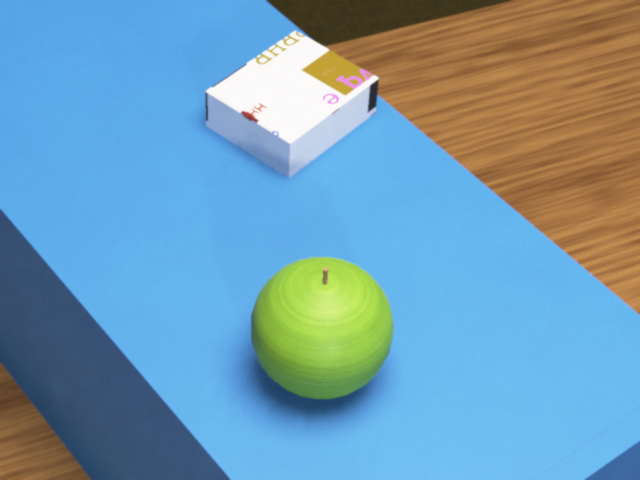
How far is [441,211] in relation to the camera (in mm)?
822

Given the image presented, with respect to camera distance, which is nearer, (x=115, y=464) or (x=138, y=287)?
(x=138, y=287)

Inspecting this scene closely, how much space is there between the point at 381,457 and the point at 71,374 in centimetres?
22.9

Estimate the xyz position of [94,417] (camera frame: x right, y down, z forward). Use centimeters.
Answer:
(-13.5, 10.6, 83.6)

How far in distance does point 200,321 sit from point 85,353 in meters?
0.08

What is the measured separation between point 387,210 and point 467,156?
0.33m

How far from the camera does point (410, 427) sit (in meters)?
0.71

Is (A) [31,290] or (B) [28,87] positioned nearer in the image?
(A) [31,290]

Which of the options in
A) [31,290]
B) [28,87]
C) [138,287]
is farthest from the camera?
[28,87]

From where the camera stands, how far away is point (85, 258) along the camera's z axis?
2.570 feet

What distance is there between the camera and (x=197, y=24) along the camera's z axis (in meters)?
0.94

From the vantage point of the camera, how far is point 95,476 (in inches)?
35.16

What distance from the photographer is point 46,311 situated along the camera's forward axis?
82.2 centimetres

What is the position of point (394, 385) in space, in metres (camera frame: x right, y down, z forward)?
(0.039, 0.076, 0.730)

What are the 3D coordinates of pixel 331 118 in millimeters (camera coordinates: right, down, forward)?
(7, -73, 838)

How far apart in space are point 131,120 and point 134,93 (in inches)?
1.02

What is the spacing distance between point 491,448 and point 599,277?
374mm

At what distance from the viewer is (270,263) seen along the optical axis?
787mm

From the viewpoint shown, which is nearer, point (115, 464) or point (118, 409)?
point (118, 409)

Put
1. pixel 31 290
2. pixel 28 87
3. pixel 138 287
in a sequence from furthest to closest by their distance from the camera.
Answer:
pixel 28 87 → pixel 31 290 → pixel 138 287

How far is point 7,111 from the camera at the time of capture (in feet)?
2.84

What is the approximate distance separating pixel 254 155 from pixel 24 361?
214 mm

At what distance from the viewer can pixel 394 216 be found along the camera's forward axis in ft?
2.68
